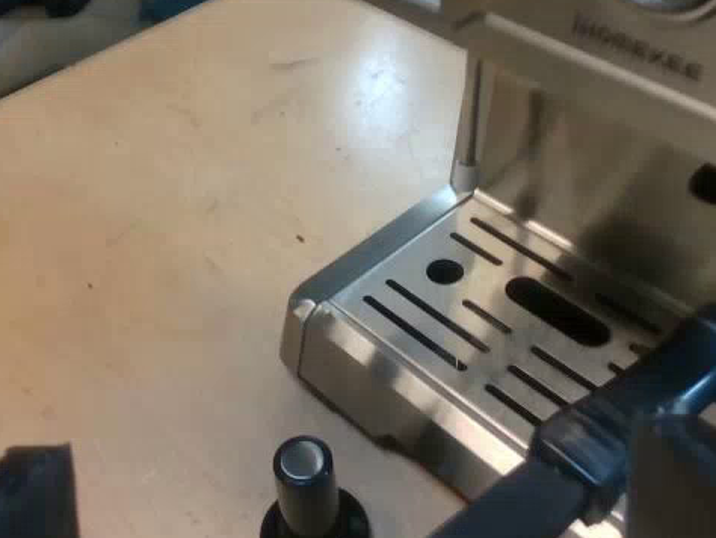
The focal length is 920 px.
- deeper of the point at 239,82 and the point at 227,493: The point at 239,82.
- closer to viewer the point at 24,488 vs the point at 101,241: The point at 24,488.
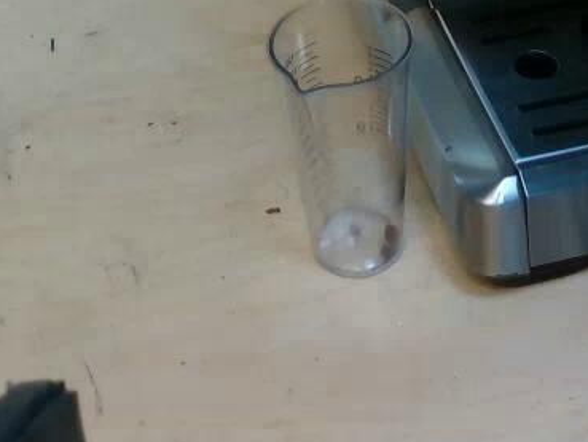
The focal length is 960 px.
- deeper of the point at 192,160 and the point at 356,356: The point at 192,160.
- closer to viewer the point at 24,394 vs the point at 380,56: The point at 24,394.
